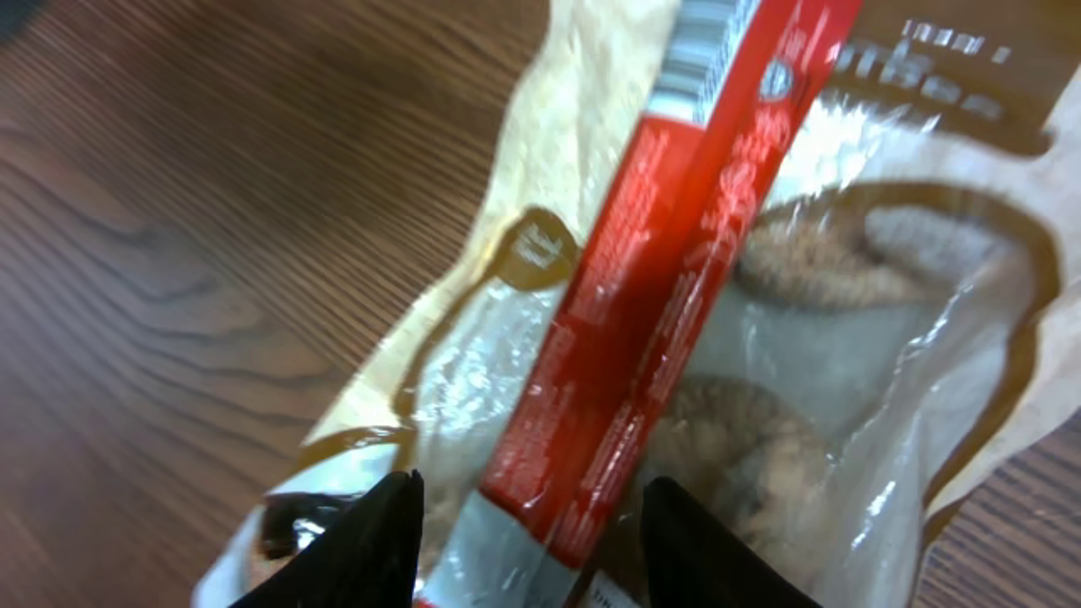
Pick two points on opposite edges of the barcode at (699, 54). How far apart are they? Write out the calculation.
True span ~ 1.3 cm
Endpoints: (669, 45), (730, 65)
Span in pixels = sqrt((730 - 669)**2 + (65 - 45)**2) = 64 px
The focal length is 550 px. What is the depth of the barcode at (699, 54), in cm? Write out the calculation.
Distance = focal length * true span / span in pixels = 550 * 1.3 / 64 = 11.2 cm
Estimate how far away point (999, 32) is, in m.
0.111
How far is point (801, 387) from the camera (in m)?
0.106
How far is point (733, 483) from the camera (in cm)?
10.7
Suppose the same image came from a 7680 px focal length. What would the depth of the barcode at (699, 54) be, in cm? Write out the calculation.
Distance = focal length * true span / span in pixels = 7680 * 1.3 / 64 = 156.0 cm
